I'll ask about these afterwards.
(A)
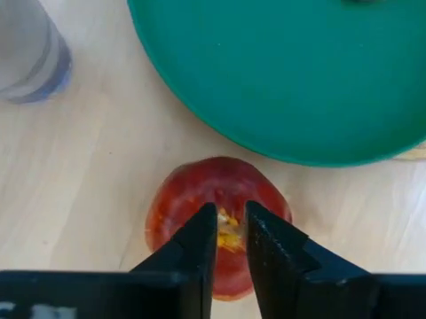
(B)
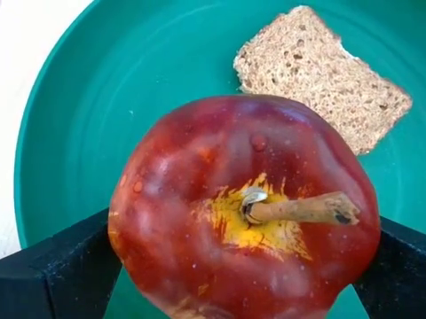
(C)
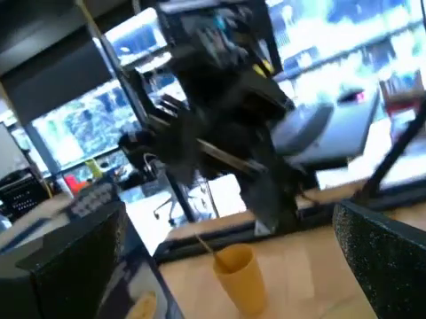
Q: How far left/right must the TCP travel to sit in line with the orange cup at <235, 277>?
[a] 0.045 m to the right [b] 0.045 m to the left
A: [a]
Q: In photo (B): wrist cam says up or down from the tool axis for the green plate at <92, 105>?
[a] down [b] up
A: [b]
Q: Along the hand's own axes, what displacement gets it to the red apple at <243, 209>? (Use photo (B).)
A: 0.002 m to the right; 0.016 m up; 0.026 m back
